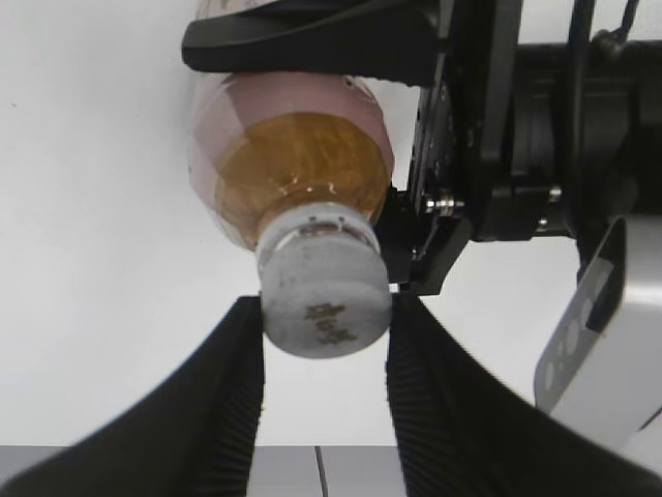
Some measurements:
[request] Tell me how far into the scene the spot at pixel (185,124) sits, measured from the camera. Report lengths in cm. Leave out the unit.
[reply] 31.1
[request] In three-dimensional space, how far apart are the spot at pixel (351,317) and the cap located at (326,295) in cm? Leave out the unit.
[reply] 0.7
[request] The spot at pixel (351,317) and the spot at pixel (574,386): which is further from the camera?
[reply] spot at pixel (574,386)
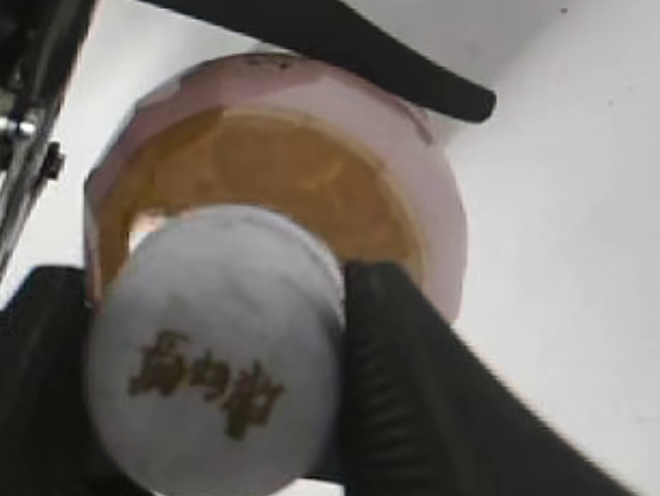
[request] Tell me how far into the scene the cap located at (213,385) sits, measured from the camera. Report lengths in cm. Leave out the unit.
[reply] 11.1
[request] In three-dimensional space, how far apart are the cap located at (213,385) and the spot at pixel (319,305) in cm? Leave out the unit.
[reply] 1.4
[request] The spot at pixel (7,400) and the spot at pixel (194,3): which is further from the camera?
[reply] spot at pixel (194,3)
